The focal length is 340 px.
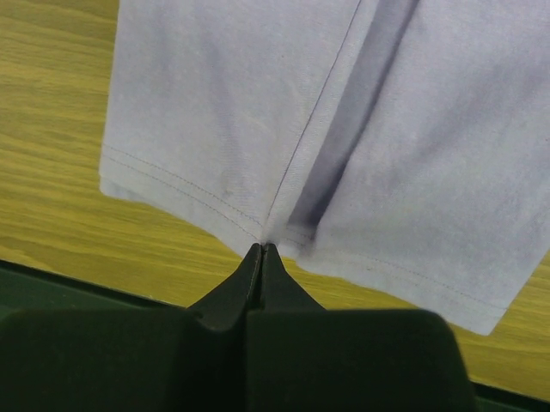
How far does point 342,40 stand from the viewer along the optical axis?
0.486 feet

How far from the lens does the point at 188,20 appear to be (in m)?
0.157

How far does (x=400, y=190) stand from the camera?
0.546ft

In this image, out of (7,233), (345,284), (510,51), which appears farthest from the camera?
(7,233)

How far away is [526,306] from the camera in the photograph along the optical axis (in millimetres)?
190

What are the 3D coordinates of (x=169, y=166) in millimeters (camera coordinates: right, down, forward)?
(-61, -24, 192)

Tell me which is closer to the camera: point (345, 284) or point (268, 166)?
point (268, 166)

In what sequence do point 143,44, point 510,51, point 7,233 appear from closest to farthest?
point 510,51 < point 143,44 < point 7,233

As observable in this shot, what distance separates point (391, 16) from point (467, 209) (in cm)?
9.8

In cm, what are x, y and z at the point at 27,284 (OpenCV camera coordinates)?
(-19.3, 5.9, 25.7)

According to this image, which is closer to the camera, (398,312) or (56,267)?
(398,312)

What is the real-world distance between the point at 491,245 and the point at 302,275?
0.104 meters

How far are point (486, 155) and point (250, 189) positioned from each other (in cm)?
11.7

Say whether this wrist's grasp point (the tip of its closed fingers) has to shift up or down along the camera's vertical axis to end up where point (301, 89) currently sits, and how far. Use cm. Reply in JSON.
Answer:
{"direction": "up", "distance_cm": 7.5}

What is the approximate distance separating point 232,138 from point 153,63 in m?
0.054

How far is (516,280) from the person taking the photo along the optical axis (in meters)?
0.180

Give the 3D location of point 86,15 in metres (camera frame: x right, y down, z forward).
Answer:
(-0.096, -0.097, 0.168)

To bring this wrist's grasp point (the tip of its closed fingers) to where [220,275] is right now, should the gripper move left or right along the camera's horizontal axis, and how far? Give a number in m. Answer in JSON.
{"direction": "left", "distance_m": 0.031}

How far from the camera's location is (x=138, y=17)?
160 millimetres

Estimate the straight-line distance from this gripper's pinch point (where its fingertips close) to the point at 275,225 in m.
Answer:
0.030

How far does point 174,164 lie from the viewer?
0.191 m

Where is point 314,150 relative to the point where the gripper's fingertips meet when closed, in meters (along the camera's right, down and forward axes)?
(0.025, -0.048, 0.018)

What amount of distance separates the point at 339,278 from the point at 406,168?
79 mm

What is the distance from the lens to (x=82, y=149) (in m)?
0.200

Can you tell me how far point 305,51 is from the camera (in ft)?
0.503

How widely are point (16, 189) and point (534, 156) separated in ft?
0.986

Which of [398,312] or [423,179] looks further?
[423,179]
